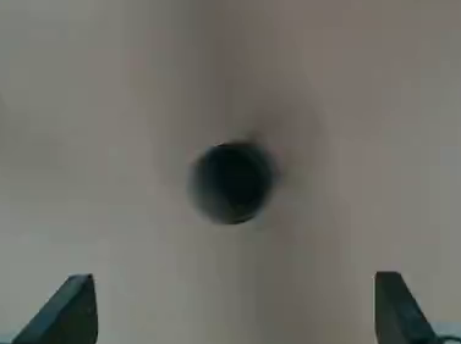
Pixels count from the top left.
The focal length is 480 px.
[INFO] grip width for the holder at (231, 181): 10.1 centimetres.
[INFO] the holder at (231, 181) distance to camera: 60.4 centimetres.
